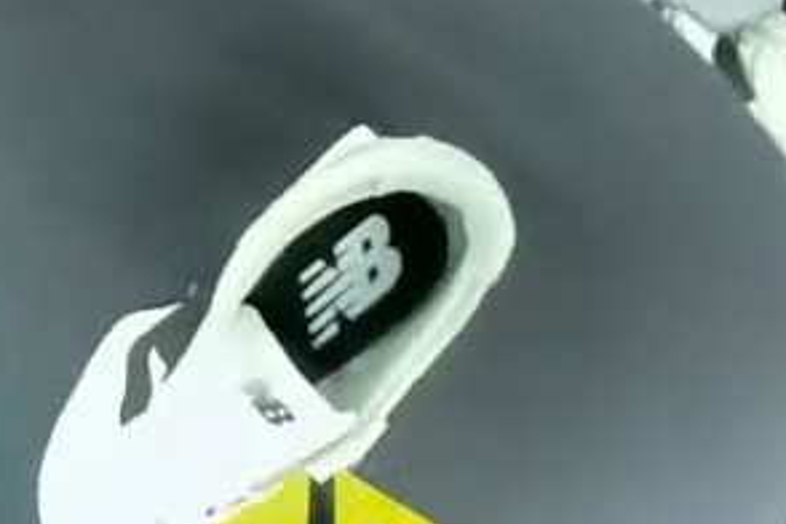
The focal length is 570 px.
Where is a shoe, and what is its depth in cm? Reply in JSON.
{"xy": [247, 380], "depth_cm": 19.4}
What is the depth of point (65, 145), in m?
0.272
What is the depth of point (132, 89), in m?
0.270
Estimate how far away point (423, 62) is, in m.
0.273
